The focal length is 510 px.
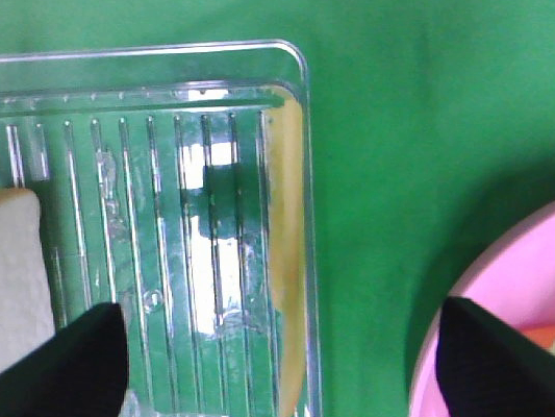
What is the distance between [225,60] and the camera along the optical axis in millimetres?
196

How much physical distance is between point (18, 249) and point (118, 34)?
0.288ft

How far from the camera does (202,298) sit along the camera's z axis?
0.708 ft

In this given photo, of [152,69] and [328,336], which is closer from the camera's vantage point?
[152,69]

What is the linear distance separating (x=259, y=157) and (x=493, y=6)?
104 millimetres

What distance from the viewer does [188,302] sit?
21.6 cm

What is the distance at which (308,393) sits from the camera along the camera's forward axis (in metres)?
0.224

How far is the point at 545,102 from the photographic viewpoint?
0.652ft

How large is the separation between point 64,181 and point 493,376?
0.173 metres

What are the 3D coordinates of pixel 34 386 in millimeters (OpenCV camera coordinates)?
(-38, 28, 82)

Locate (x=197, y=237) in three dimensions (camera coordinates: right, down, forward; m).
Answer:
(-0.033, 0.012, 0.211)

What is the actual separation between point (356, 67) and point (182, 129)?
7.2cm

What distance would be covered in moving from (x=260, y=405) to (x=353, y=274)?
0.070 metres

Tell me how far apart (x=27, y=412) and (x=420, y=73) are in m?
0.172

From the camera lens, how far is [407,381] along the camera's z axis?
223 millimetres

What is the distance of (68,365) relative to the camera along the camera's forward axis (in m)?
0.091

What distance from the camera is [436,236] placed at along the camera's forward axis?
21.0 cm

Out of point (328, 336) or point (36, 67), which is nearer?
point (36, 67)

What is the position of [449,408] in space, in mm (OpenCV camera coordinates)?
(38, 44, 116)

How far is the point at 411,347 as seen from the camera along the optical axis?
22.0 cm
